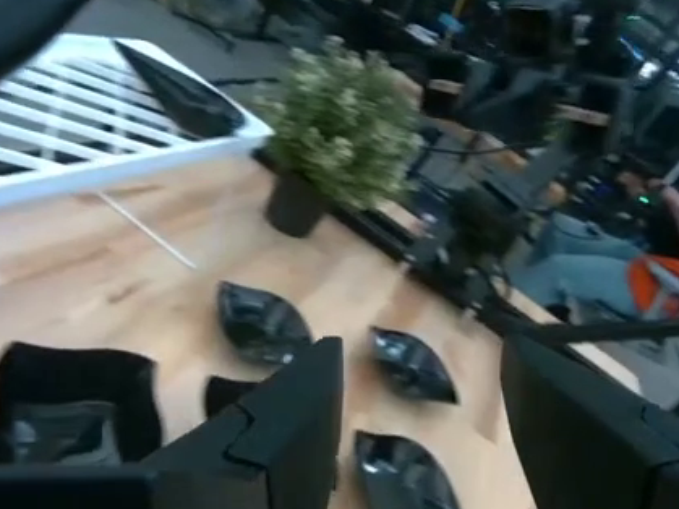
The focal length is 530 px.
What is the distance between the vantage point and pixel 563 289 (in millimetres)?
2228

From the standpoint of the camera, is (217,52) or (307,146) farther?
(217,52)

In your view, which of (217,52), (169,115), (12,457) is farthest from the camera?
(217,52)

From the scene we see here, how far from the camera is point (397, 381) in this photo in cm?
50.3

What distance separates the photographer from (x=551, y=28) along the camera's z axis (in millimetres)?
444

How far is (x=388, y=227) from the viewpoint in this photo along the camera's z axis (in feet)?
2.557

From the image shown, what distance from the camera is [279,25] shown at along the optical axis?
4459 mm

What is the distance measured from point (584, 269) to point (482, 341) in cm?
175.1

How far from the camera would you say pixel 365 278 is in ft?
2.166

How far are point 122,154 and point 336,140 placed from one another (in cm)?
26.0

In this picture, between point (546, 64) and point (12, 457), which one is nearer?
point (12, 457)

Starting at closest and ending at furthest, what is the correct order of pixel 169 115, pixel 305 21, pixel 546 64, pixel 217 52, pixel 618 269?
pixel 169 115, pixel 546 64, pixel 618 269, pixel 217 52, pixel 305 21

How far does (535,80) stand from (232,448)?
0.453 metres

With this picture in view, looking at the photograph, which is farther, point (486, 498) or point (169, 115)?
point (486, 498)

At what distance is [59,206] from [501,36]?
426mm

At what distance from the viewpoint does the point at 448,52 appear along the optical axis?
1.529 ft

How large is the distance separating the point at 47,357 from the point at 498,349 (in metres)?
0.523

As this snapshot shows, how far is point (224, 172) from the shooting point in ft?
2.298

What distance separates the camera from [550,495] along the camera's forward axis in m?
0.081

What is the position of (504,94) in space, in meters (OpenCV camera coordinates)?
(0.140, -0.135, 0.439)

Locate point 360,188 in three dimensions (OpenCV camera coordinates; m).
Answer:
(0.024, -0.070, 0.573)

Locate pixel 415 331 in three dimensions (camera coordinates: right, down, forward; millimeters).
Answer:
(91, 92, 617)

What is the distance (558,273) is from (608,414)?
7.670ft
